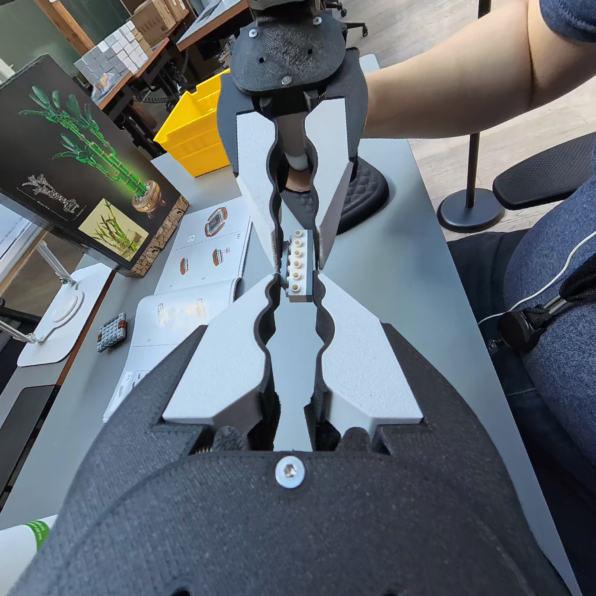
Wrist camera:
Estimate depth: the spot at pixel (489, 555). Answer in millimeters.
About 40 millimeters

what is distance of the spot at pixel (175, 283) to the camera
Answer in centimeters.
About 41.7 centimeters

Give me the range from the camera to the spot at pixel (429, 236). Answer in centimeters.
About 28.0 centimeters

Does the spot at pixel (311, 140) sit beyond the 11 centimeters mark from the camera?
Yes

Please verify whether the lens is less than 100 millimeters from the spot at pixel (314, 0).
No

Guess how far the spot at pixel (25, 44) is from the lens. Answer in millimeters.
About 3873 millimeters

